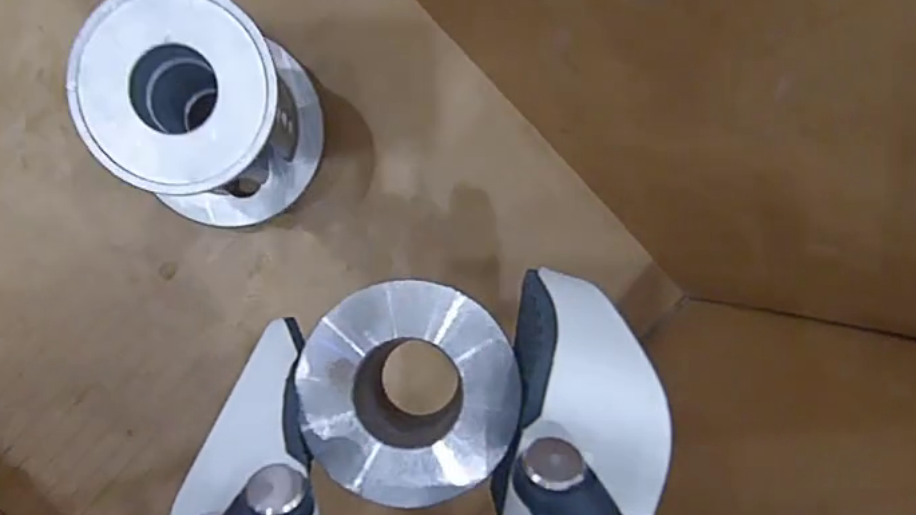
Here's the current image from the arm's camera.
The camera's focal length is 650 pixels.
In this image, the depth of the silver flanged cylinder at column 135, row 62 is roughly 14.4 centimeters.
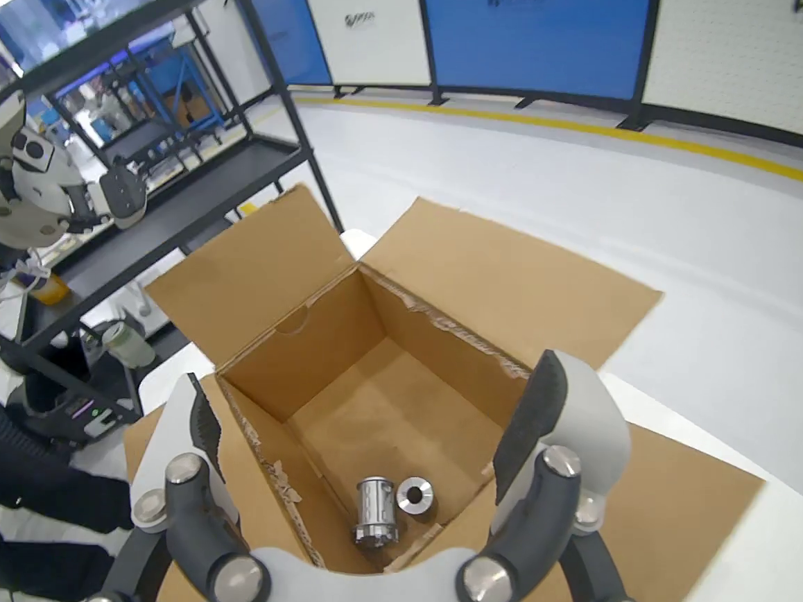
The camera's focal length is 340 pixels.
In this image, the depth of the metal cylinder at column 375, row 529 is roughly 33.5 centimeters.
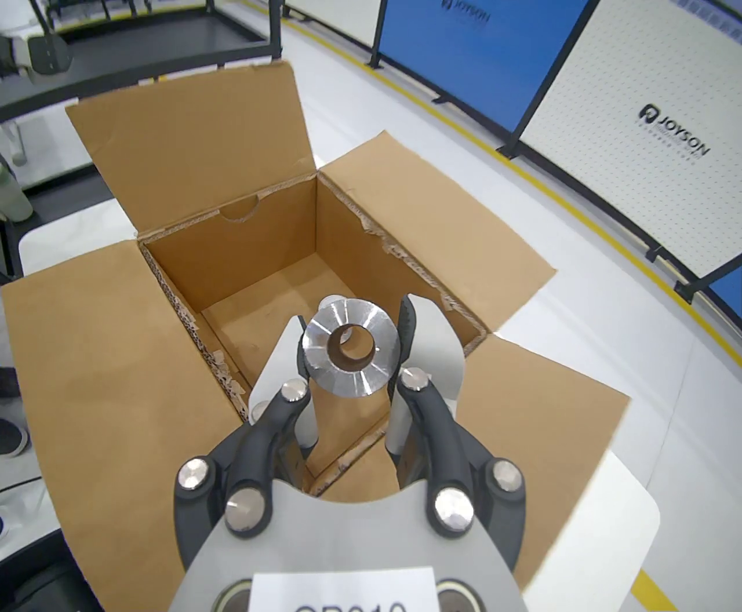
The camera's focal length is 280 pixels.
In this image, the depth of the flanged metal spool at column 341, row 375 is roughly 10.3 centimeters.
